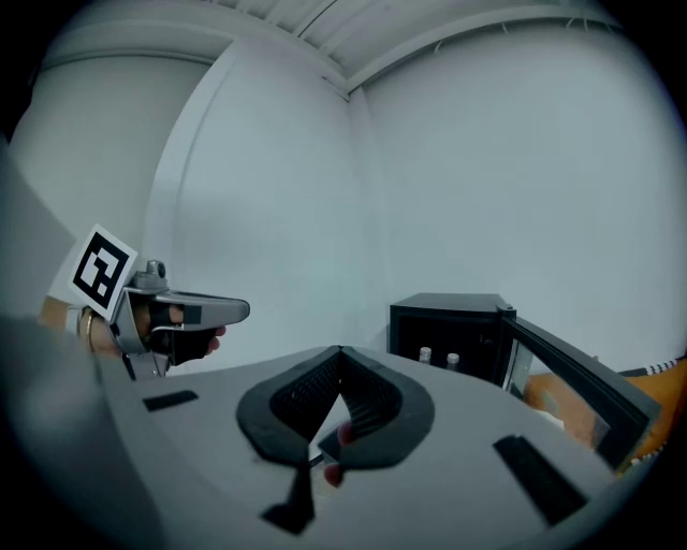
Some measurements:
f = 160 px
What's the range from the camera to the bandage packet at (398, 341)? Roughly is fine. I don't see a bandage packet.
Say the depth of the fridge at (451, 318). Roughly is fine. 41 centimeters.
